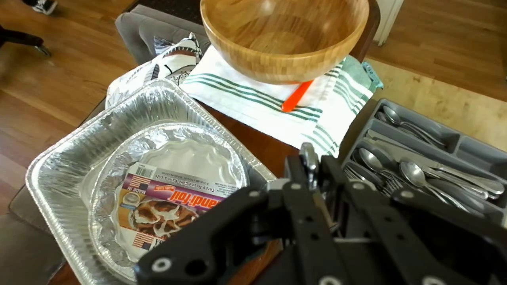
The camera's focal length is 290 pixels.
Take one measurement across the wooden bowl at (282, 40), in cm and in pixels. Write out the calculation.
Physical size ≈ 22.4 cm
Edge pixels: (211, 41), (356, 41)
Size in the image = 356 - 211 = 145 px
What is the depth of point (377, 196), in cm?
12.1
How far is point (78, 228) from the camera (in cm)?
40.1
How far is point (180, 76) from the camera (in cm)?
87.7
